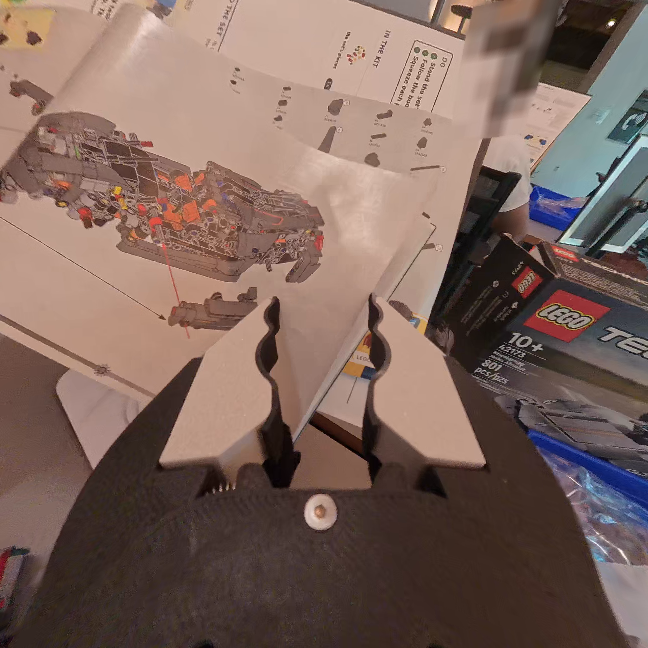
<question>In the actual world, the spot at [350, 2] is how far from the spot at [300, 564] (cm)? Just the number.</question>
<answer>30.9</answer>
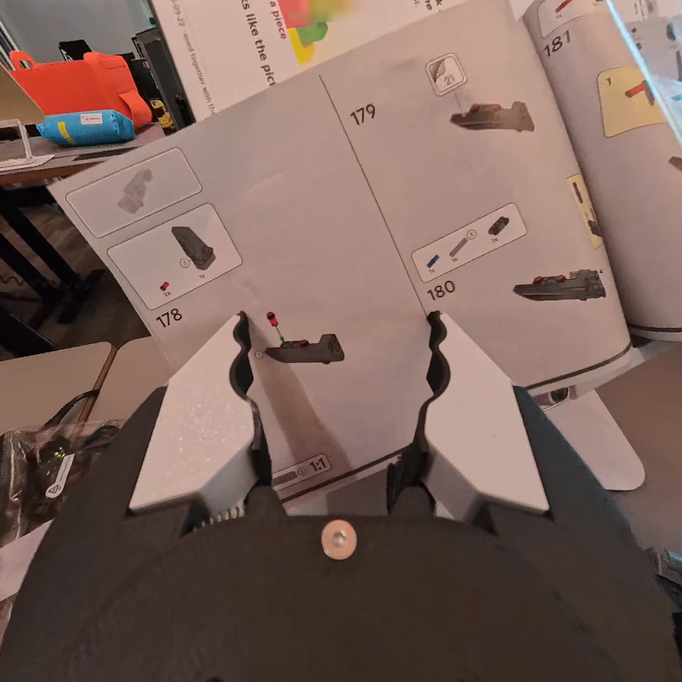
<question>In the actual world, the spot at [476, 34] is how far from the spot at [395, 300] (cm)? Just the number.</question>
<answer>13.9</answer>
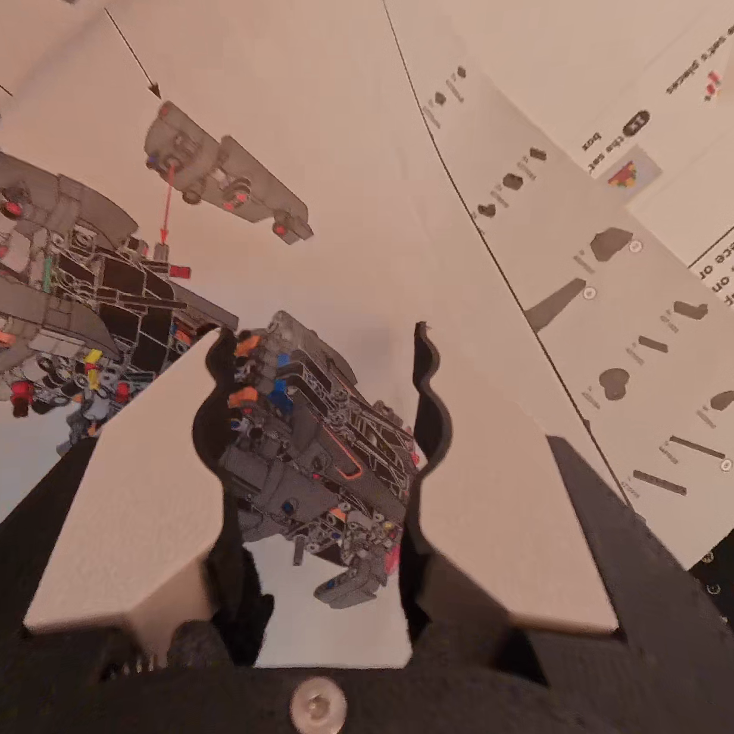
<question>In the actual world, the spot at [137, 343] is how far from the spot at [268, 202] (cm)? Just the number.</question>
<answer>5.7</answer>
